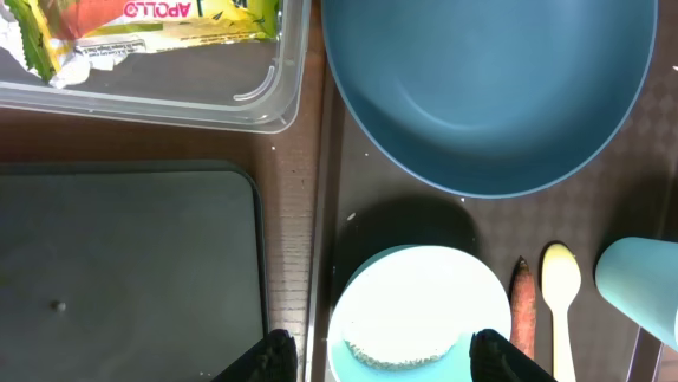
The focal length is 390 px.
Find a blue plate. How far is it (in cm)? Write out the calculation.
Location: (489, 84)
Endpoints: (345, 98), (634, 98)
Size in the image = 634 - 345 = 289 px
True size ~ 17.8 cm
Distance = focal length * true size / size in the image = 390 * 17.8 / 289 = 24.0 cm
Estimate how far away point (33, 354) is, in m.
0.243
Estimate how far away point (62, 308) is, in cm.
24.1
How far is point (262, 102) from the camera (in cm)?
24.1
